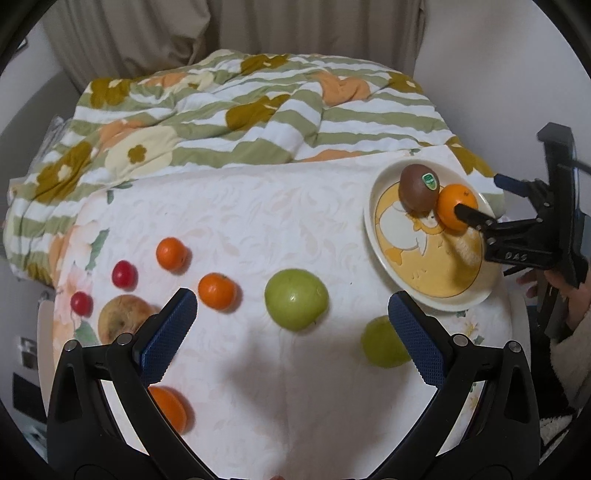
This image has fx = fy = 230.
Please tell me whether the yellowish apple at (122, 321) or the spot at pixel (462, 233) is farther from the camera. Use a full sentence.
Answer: Between the yellowish apple at (122, 321) and the spot at pixel (462, 233), the one lying at greater depth is the spot at pixel (462, 233).
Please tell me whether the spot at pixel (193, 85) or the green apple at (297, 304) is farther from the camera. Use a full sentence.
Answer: Between the spot at pixel (193, 85) and the green apple at (297, 304), the one lying at greater depth is the spot at pixel (193, 85).
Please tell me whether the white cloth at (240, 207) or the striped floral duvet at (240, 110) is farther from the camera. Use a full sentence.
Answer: Between the white cloth at (240, 207) and the striped floral duvet at (240, 110), the one lying at greater depth is the striped floral duvet.
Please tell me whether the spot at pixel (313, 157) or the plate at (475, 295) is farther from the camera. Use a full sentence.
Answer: Between the spot at pixel (313, 157) and the plate at (475, 295), the one lying at greater depth is the spot at pixel (313, 157).
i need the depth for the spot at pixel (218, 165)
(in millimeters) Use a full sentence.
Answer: From the viewpoint of this photo, the spot at pixel (218, 165) is 523 millimeters away.
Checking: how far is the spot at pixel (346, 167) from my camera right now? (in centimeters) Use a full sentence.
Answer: The camera sees the spot at pixel (346, 167) at a depth of 30.4 centimeters.
